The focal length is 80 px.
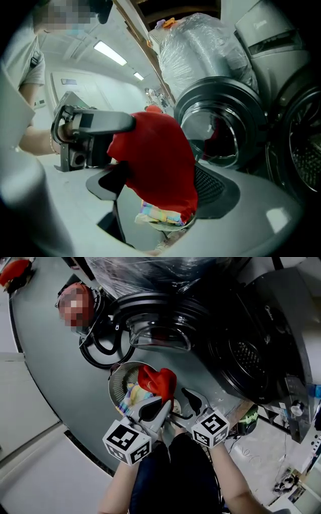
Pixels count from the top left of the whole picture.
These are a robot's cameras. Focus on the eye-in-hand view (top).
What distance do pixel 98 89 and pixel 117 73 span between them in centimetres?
174.9

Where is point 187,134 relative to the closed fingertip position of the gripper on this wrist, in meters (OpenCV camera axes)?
(0.141, -0.017, 0.242)

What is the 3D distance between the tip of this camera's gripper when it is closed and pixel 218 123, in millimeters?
265

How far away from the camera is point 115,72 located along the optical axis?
217.7 cm

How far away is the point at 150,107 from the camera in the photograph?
2.705m

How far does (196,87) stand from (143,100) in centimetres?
390.0

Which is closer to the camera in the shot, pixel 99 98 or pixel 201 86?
pixel 201 86

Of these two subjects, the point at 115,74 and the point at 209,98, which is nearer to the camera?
the point at 209,98

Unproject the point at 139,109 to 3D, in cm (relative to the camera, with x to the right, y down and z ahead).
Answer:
(-82.1, -71.6, 290.2)

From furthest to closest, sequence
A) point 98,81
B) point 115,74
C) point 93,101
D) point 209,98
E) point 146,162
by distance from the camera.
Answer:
point 115,74 → point 98,81 → point 93,101 → point 209,98 → point 146,162

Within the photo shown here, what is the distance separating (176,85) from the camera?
20.88 inches

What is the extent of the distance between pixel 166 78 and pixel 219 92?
55.2 cm

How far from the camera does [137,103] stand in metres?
2.981

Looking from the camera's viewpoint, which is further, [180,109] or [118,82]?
[118,82]

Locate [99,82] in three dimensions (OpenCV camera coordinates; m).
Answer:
(-1.402, -1.039, 1.329)

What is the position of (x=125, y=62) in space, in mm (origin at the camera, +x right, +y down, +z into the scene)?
(-1005, -1875, 1679)

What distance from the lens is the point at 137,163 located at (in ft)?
0.324

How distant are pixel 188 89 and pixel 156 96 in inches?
129.08

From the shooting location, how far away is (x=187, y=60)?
301 millimetres

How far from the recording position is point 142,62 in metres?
2.528

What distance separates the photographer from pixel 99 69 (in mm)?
1418

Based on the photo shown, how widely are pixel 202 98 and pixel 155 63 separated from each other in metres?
1.176

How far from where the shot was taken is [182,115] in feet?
1.241

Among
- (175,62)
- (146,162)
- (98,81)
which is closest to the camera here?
(146,162)

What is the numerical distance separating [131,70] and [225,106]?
12.494 ft

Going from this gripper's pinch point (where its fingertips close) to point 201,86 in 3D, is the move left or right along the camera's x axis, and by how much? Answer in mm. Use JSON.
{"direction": "right", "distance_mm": 159}
